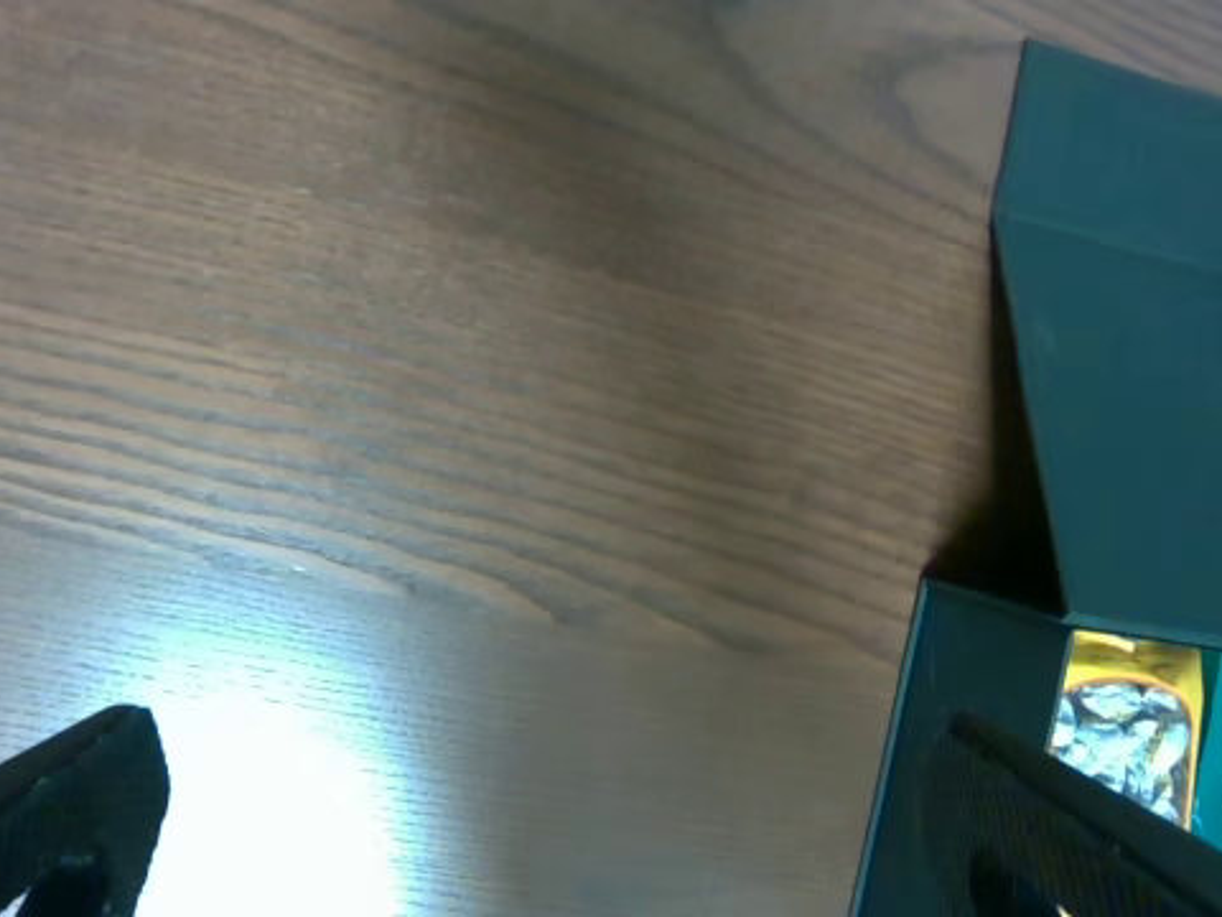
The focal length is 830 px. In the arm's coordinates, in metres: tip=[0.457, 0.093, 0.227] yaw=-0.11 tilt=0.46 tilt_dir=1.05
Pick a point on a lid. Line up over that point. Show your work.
Lid: at (1172, 192)
Where the gripper would land: (414, 525)
Gap right in the image ~ 0.346 m
Gap up in the image ~ 0.153 m
Image right, in the arm's axes = (cos(yaw), sin(yaw)) = (cos(-0.11), sin(-0.11)) = (0.994, -0.110)
Image up, in the arm's axes = (-sin(yaw), cos(yaw)) = (0.110, 0.994)
Move = gap right * image right + gap up * image up = 0.346 * (0.994, -0.110) + 0.153 * (0.110, 0.994) = (0.361, 0.114) m
Target = tip + move = (0.457, 0.093) + (0.361, 0.114) = (0.818, 0.207) m
Length of the move = sqrt(0.361**2 + 0.114**2) = 0.379 m
Already lined up (within 0.02 m)? 0.379 >= 0.02, so no
